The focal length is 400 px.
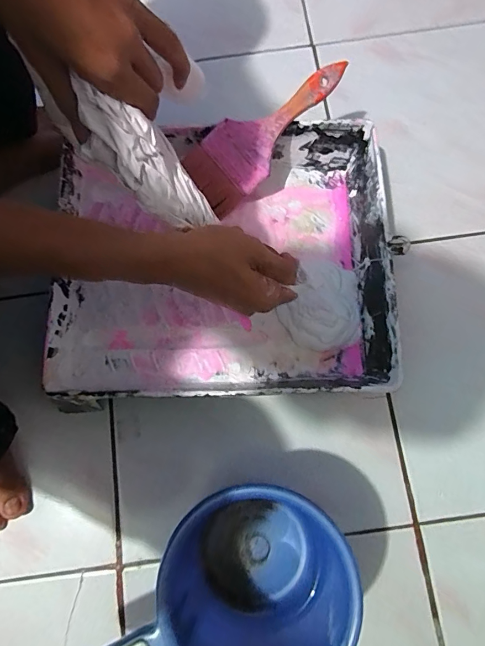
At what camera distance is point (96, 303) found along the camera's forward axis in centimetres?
42.7

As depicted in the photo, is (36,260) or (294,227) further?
(294,227)

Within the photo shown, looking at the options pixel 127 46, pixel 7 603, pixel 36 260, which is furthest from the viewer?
pixel 7 603

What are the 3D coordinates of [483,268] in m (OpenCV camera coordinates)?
(0.278, -0.063, 0.456)

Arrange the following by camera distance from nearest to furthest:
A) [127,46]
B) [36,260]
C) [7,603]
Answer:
[127,46], [36,260], [7,603]

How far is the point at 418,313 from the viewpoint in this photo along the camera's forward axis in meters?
0.448

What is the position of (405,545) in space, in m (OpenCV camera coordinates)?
(0.162, 0.222, 0.394)

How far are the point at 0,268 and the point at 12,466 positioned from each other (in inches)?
9.48

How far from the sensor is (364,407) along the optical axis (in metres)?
0.429

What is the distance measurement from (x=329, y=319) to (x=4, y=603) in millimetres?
440

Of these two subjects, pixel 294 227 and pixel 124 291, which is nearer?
pixel 124 291

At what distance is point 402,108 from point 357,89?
6.5 centimetres

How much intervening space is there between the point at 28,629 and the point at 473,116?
2.533 ft

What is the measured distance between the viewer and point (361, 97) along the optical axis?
1.711ft

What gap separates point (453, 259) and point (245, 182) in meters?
0.255

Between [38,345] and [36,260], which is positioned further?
[38,345]

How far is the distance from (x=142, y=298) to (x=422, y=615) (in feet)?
1.371

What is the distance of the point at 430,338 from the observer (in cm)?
44.1

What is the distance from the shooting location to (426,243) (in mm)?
462

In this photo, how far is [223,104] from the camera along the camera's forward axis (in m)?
0.530

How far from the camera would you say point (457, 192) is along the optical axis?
0.486 meters

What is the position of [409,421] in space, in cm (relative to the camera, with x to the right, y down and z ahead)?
(17.8, 10.5, 42.3)

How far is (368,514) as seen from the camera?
40.3 centimetres
